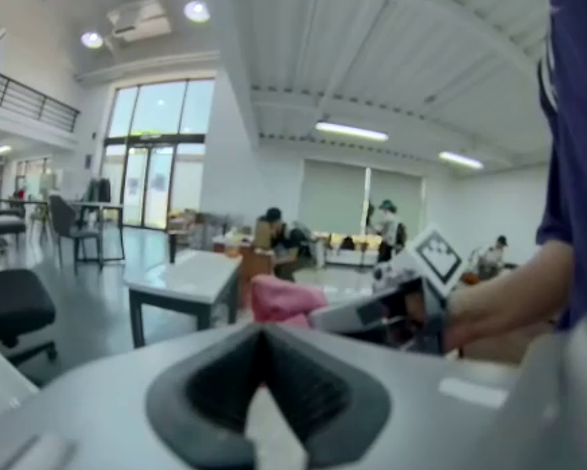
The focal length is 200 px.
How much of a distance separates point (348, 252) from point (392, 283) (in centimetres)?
495.1

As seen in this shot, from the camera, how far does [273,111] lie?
3.230m

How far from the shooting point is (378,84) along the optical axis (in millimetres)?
2230

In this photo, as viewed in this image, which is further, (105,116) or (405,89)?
(105,116)

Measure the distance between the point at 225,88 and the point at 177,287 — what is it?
5.195m

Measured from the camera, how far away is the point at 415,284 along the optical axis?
0.639 ft

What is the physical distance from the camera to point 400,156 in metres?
4.918

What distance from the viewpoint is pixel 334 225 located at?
496.1 centimetres

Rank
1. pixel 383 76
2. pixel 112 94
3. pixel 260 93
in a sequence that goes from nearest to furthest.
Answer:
pixel 383 76, pixel 260 93, pixel 112 94

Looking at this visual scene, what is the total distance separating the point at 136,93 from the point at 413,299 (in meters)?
7.048

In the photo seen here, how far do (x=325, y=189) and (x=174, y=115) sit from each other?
14.326 feet

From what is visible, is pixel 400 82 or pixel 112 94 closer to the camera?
pixel 400 82

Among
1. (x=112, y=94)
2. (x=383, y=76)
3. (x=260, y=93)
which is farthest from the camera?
(x=112, y=94)

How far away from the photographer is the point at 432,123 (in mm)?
2963

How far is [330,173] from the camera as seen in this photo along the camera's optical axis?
4836 mm

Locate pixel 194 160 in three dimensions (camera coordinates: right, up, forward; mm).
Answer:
(-2403, 1843, 4419)

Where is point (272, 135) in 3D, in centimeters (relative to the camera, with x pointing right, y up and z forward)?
(-43.4, 230.1, 435.5)

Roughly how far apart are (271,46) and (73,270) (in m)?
3.232

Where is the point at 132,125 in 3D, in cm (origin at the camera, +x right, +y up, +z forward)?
(-427.0, 299.4, 400.7)

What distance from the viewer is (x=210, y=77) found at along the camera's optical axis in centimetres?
424.0

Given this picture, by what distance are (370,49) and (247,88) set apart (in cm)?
149.5

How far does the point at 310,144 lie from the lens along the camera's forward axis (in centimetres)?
455.4
